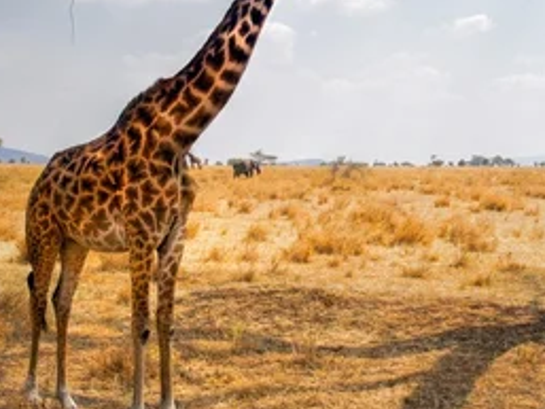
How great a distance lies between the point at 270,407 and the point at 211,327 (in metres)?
2.64

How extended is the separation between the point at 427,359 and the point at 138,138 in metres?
3.61

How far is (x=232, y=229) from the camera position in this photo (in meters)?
19.6

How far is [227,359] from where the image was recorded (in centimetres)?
797

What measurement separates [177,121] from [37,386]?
93.7 inches

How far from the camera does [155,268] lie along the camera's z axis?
6.68m

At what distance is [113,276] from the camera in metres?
12.1

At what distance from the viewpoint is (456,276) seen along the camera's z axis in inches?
514

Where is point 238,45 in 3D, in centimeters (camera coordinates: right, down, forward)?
(-23, -108, 580)

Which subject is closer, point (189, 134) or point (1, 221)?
point (189, 134)

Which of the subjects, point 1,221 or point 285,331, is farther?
point 1,221

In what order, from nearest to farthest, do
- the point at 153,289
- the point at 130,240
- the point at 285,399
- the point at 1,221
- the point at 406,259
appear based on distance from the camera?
the point at 130,240 < the point at 285,399 < the point at 153,289 < the point at 406,259 < the point at 1,221

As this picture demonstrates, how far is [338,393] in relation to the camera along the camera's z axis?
696 cm

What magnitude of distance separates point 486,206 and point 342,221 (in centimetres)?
711

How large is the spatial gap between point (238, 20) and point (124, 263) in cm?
788

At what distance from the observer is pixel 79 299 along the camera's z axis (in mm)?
10553

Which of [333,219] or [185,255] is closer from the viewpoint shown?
[185,255]

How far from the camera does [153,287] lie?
491 inches

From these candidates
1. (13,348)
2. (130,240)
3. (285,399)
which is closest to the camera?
(130,240)

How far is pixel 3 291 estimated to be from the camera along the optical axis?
10784 millimetres

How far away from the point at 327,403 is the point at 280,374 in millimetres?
863

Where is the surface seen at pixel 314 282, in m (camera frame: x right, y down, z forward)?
(0.59, 1.08, 12.15)

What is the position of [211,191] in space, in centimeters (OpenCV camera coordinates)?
(-224, -48, 3155)
